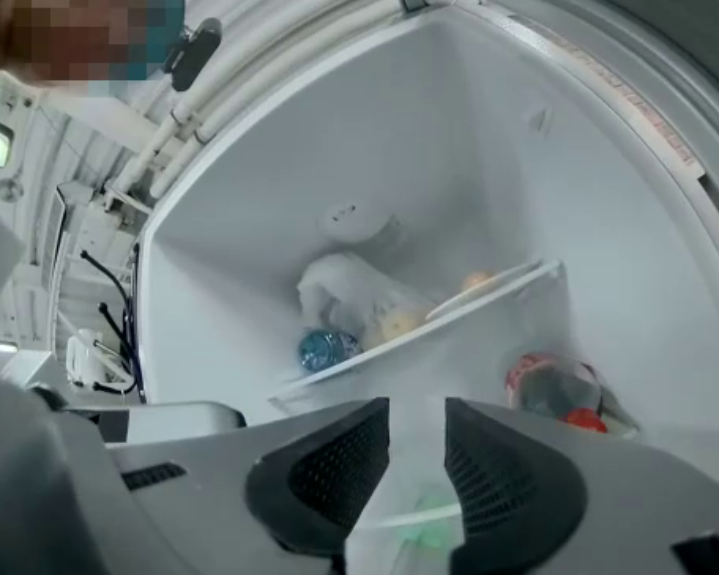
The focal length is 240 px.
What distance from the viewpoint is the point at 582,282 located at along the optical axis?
0.507ft

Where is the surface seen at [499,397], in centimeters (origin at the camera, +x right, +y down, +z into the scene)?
(27.1, 22.7, 39.7)

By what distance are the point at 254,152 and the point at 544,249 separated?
0.323 meters

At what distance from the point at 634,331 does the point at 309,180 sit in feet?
1.164

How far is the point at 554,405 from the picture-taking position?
160 mm

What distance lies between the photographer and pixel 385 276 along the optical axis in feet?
1.385

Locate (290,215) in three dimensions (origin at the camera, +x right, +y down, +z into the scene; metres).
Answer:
(-0.095, -0.097, 0.321)

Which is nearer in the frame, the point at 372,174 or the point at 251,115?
the point at 251,115

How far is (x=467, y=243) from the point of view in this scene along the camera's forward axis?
47.1cm

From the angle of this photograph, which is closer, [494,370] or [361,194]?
[361,194]

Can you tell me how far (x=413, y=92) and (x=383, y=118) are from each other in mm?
42

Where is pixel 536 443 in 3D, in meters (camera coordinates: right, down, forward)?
(0.052, 0.050, 0.052)

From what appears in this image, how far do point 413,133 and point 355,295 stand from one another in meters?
0.251

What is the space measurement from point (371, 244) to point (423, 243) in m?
0.138

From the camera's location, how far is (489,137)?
0.202m

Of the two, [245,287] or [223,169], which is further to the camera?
[245,287]

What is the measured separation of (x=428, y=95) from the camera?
20.2 cm

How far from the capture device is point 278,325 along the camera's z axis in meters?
0.413

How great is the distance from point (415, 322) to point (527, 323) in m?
0.229

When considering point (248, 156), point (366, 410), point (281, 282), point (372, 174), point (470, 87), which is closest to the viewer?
point (366, 410)

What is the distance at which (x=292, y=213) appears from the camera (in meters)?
0.319

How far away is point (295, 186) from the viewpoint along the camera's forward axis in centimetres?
28.0

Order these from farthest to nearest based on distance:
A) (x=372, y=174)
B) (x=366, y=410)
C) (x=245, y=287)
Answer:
1. (x=245, y=287)
2. (x=372, y=174)
3. (x=366, y=410)
